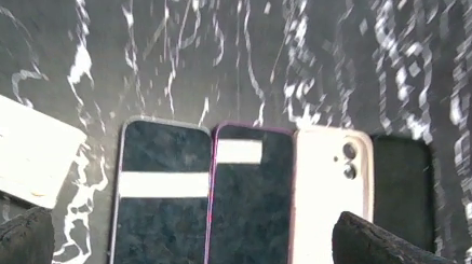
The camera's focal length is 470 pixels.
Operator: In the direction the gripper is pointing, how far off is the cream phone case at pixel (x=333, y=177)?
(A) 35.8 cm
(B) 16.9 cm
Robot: B
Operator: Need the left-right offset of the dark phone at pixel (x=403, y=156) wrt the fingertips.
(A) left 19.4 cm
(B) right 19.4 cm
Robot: B
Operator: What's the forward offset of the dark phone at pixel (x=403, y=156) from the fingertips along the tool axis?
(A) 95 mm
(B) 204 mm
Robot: B
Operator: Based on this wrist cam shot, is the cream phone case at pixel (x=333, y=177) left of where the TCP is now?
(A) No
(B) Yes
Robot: A
